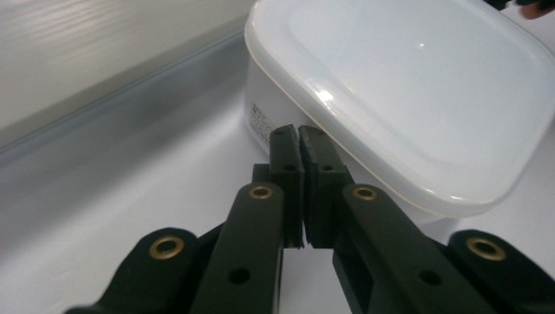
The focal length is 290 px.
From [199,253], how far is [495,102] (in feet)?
0.403

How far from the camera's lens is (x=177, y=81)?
0.163 meters

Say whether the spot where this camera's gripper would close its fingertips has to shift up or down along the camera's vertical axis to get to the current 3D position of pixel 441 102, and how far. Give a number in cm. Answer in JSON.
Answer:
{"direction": "up", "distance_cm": 2.3}

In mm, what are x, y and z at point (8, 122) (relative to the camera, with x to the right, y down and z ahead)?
(-112, -15, 118)

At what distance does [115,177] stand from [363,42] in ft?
0.412

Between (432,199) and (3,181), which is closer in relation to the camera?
(432,199)

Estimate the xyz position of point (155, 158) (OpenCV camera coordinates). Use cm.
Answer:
(-6.0, 0.1, 13.8)

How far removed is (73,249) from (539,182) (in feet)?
0.869

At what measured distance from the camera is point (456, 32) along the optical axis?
0.437ft

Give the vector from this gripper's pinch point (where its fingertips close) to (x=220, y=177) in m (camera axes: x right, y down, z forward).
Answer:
(-0.038, 0.008, 0.029)

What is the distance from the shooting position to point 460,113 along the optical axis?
106 millimetres

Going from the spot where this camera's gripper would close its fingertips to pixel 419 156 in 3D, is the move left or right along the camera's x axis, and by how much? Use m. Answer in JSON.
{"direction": "right", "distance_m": 0.037}

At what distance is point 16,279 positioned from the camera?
10.4 cm

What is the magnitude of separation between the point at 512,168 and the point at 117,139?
0.568 feet

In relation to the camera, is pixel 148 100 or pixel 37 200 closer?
pixel 37 200

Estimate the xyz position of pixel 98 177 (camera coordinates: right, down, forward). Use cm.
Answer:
(-8.1, 0.9, 12.8)

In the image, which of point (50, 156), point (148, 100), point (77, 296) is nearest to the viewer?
point (77, 296)

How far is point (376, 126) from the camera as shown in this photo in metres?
0.096

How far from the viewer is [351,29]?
125 mm

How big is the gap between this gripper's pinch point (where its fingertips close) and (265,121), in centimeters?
3.2

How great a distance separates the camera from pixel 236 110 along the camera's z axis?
0.162 meters

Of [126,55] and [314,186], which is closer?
[314,186]

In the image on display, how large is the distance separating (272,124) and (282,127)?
0.60 inches

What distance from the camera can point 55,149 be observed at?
13.0 centimetres

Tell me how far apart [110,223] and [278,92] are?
8.9cm

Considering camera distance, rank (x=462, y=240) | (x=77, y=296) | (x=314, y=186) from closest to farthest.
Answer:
1. (x=462, y=240)
2. (x=314, y=186)
3. (x=77, y=296)

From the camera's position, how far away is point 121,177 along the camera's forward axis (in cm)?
13.0
